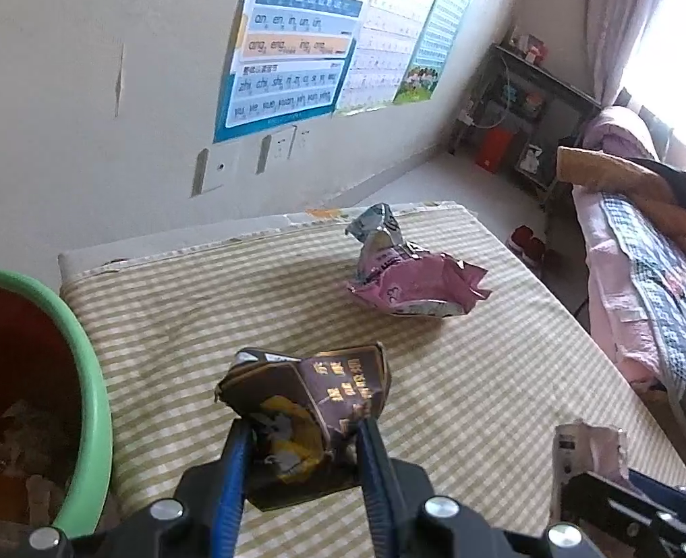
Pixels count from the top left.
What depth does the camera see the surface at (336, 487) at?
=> 11.2 centimetres
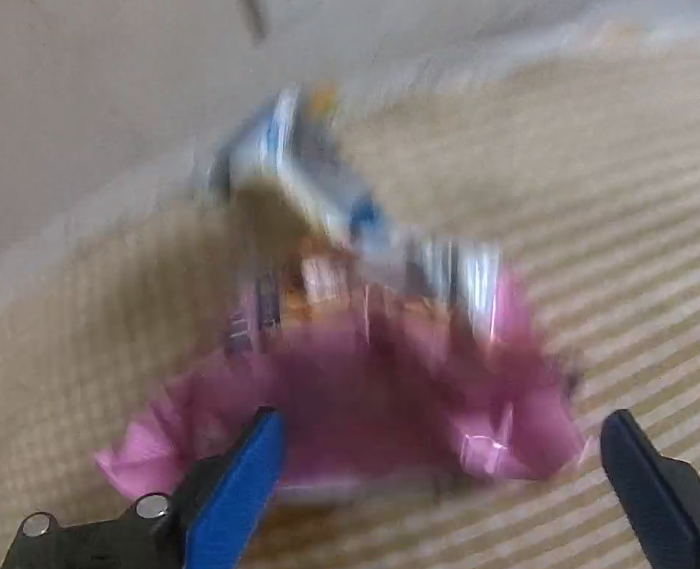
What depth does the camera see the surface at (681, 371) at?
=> 13.0 centimetres
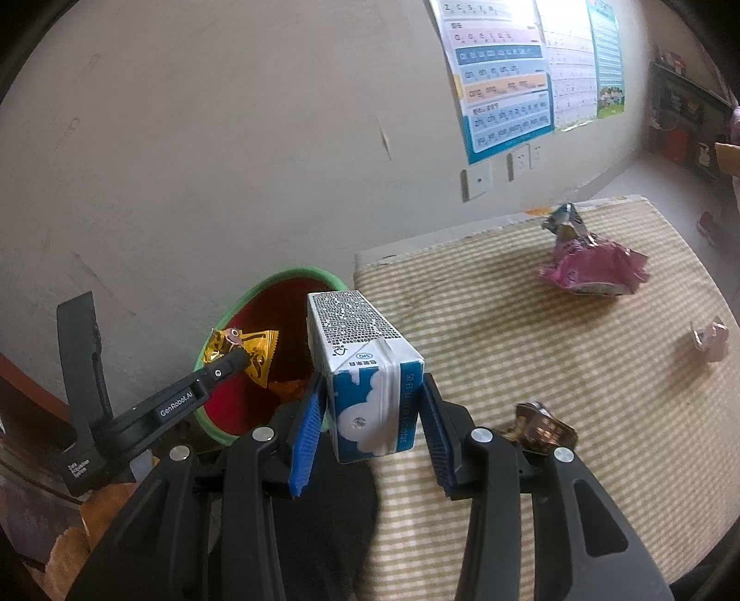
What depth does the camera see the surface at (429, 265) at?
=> 35.0 centimetres
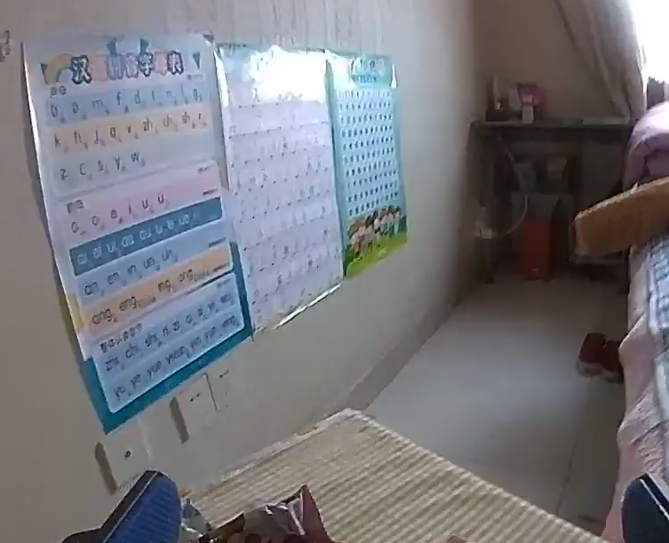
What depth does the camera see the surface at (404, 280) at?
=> 174.0 centimetres
